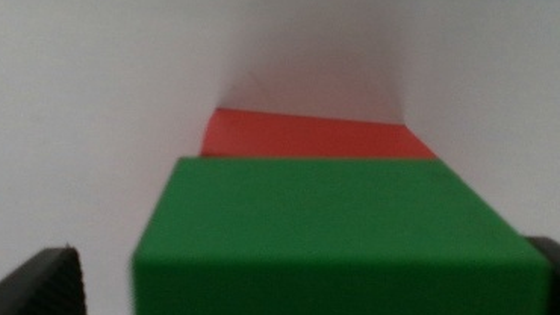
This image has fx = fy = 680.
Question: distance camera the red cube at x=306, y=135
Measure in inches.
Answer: Roughly 6.3 inches

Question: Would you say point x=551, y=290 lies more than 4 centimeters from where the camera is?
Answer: Yes

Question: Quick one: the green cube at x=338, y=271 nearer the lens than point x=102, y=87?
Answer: Yes

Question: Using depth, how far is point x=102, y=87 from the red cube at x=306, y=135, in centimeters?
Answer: Roughly 5.1 centimeters

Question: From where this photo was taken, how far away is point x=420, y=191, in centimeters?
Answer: Roughly 12.3 centimeters

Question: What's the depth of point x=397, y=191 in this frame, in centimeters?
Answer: Roughly 12.0 centimeters

